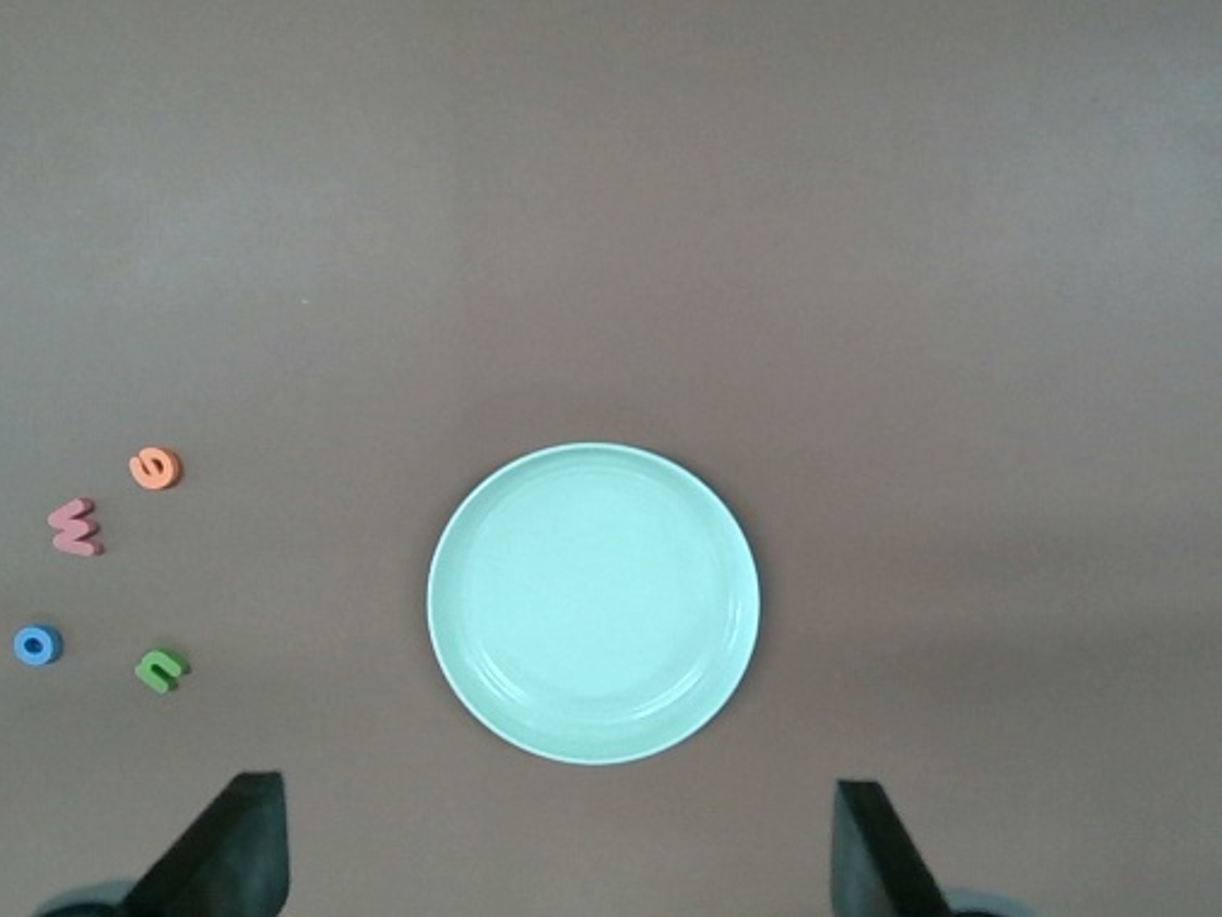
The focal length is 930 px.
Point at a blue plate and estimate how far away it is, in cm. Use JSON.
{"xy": [592, 602], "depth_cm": 57.7}
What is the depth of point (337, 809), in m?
0.602
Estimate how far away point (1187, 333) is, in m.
0.555
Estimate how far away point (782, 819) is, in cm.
59.8
